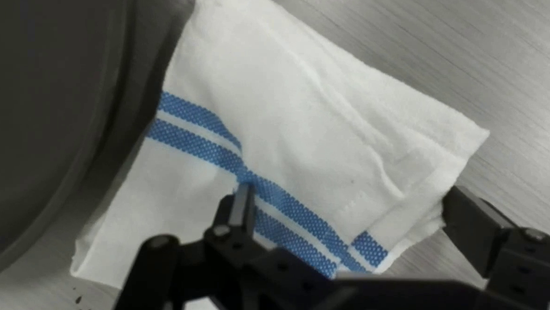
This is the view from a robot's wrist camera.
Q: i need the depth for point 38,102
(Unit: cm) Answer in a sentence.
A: Point 38,102 sits 20.5 cm from the camera.
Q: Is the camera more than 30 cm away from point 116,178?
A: No.
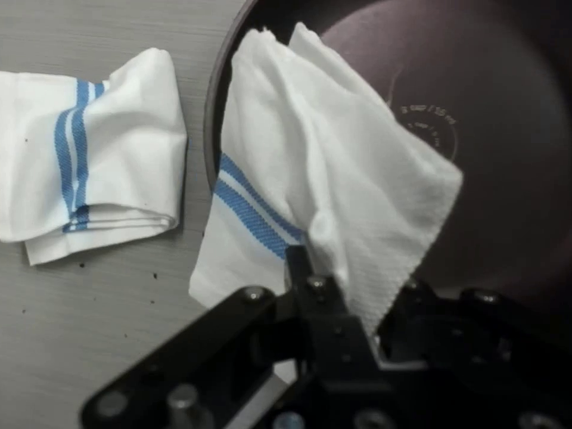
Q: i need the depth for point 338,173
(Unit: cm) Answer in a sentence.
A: Point 338,173 sits 14.8 cm from the camera.
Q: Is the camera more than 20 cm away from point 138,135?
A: Yes.
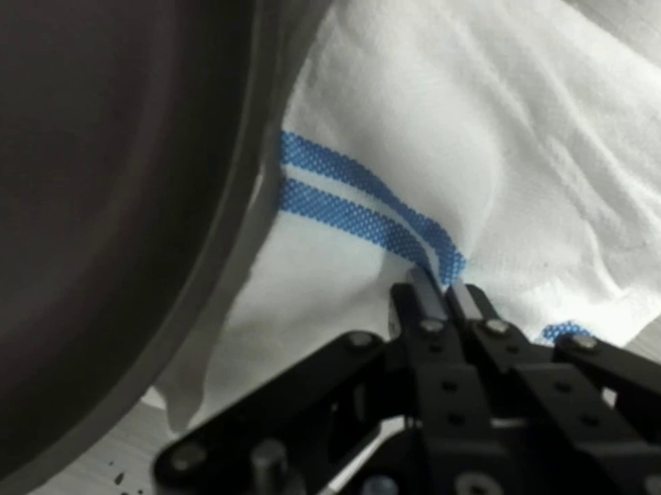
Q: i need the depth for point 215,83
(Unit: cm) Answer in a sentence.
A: Point 215,83 sits 15.9 cm from the camera.
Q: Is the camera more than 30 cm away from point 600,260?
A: No.
